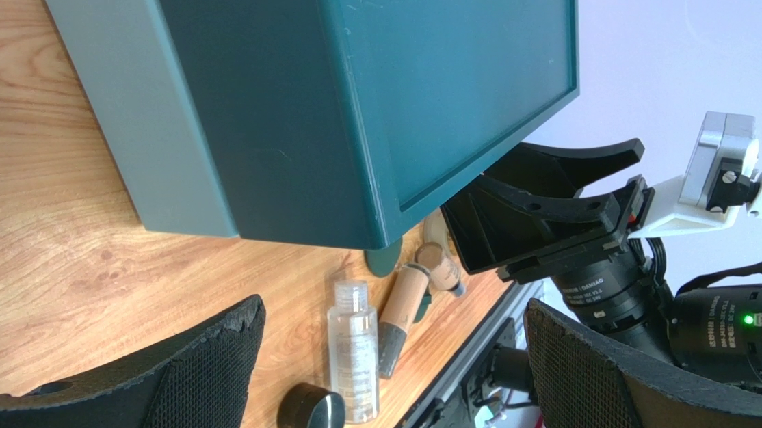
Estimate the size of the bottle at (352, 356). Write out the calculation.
Real span ≈ 11.9 cm
Edge pixels: (351, 280), (354, 423)
Apparent span = √((354 − 351)² + (423 − 280)²) = 143 px
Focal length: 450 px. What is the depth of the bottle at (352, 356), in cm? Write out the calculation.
Depth = focal length × real span ÷ apparent span = 450 × 11.9 ÷ 143 = 37.4 cm
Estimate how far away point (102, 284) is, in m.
0.23
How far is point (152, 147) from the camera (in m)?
0.20
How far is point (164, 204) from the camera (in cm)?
21.7
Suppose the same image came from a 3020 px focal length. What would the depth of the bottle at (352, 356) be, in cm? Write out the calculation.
Depth = focal length × real span ÷ apparent span = 3020 × 11.9 ÷ 143 = 251.3 cm
